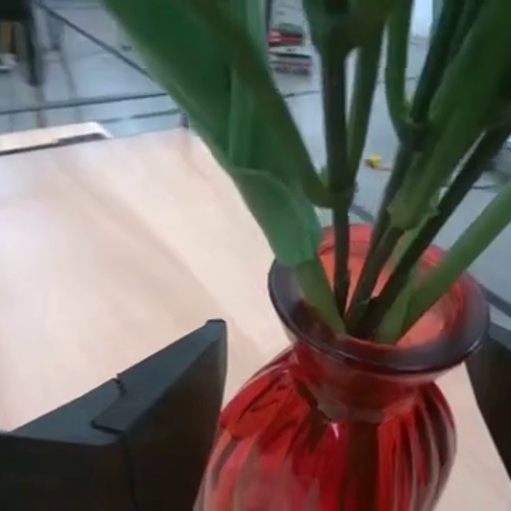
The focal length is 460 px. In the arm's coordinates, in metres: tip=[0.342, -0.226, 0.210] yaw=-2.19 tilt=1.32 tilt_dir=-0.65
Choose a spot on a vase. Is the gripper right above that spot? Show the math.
Vase: at (335, 440)
Spot straight below the gripper: (301, 505)
Error right in the picture: about -0.003 m
Error up in the picture: about -0.025 m, after correcting for the viewing angle (in raw pixels, the point is above the landing spot)
Picture right, in the arm's axes = (cos(yaw), sin(yaw)) = (cos(-2.19), sin(-2.19)) = (-0.580, -0.814)
Picture up, in the arm's axes = (-sin(yaw), cos(yaw)) = (0.814, -0.580)
Move = error right * picture right + error up * picture up = -0.003 * (-0.580, -0.814) + (-0.025) * (0.814, -0.580) = (-0.019, 0.017) m
Target = tip + move = (0.342, -0.226) + (-0.019, 0.017) = (0.323, -0.209) m
Distance to move = sqrt((-0.019)^2 + 0.017^2) = 0.025 m
Lined up (within 0.02 m)? 0.025 >= 0.02, so no
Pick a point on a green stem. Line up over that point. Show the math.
Green stem: at (454, 260)
Spot straight below the gripper: (301, 505)
Error right in the picture: about 0.012 m
Error up in the picture: about -0.012 m, after correcting for the viewing angle (in raw pixels, the point is above the landing spot)
Picture right, in the arm's axes = (cos(yaw), sin(yaw)) = (cos(-2.19), sin(-2.19)) = (-0.580, -0.814)
Picture up, in the arm's axes = (-sin(yaw), cos(yaw)) = (0.814, -0.580)
Move = error right * picture right + error up * picture up = 0.012 * (-0.580, -0.814) + (-0.012) * (0.814, -0.580) = (-0.017, -0.003) m
Target = tip + move = (0.342, -0.226) + (-0.017, -0.003) = (0.325, -0.229) m
Distance to move = sqrt((-0.017)^2 + (-0.003)^2) = 0.017 m
Lined up before moving (within 0.02 m)? 0.017 < 0.02, so yes
